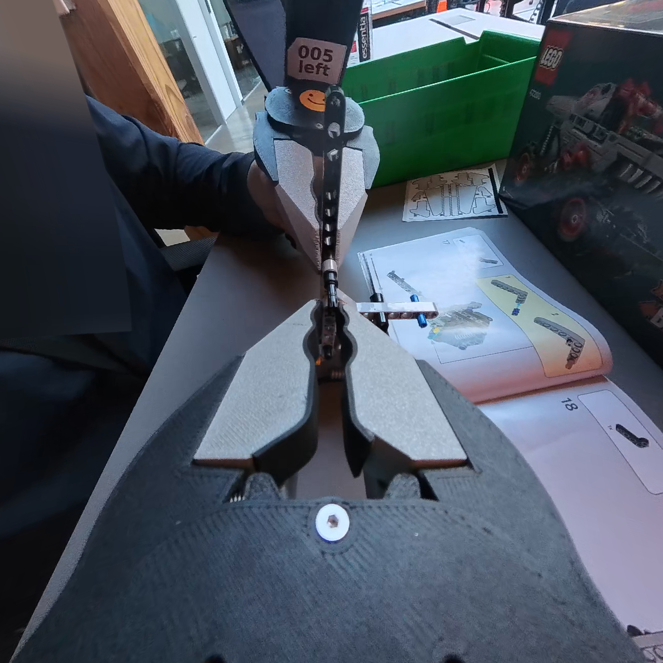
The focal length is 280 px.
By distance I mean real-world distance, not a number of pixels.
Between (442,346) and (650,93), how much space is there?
181 mm

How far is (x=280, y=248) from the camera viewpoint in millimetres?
344

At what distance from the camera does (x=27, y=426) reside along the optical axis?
0.697ft

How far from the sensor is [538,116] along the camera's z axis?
0.795 feet

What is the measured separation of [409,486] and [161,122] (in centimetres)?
117.8

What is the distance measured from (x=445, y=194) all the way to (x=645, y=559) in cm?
35.4

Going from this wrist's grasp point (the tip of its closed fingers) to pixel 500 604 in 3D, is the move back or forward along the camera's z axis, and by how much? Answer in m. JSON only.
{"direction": "back", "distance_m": 0.112}

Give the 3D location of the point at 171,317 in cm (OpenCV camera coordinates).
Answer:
(-20.4, -1.7, 35.5)

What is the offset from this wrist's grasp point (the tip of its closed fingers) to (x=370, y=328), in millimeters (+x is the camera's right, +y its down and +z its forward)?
(16, 13, -41)

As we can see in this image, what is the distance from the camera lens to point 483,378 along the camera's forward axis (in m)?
0.178

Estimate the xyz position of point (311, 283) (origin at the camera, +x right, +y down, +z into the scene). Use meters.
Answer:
(-0.021, -0.050, 0.294)

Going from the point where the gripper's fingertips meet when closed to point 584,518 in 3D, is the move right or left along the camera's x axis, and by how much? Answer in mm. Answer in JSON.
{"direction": "right", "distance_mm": 127}

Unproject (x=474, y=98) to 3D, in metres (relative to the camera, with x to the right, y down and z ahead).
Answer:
(0.161, -0.262, 0.313)

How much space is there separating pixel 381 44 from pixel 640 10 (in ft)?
4.469

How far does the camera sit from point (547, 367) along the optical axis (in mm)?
174

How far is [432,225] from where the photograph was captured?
1.034 ft

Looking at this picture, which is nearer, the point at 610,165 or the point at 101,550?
the point at 101,550

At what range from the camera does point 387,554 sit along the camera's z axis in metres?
0.046

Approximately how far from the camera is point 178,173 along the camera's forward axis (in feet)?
1.179

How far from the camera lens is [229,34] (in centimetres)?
484.9

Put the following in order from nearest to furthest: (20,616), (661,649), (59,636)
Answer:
(59,636) < (661,649) < (20,616)

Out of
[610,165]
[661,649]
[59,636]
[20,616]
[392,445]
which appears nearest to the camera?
[59,636]

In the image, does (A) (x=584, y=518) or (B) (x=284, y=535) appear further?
(A) (x=584, y=518)

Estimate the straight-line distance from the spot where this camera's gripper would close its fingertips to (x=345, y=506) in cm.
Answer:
11.1

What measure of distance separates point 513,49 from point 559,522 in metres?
0.549

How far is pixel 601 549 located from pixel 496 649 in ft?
0.503

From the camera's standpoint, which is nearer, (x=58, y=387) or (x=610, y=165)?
(x=610, y=165)
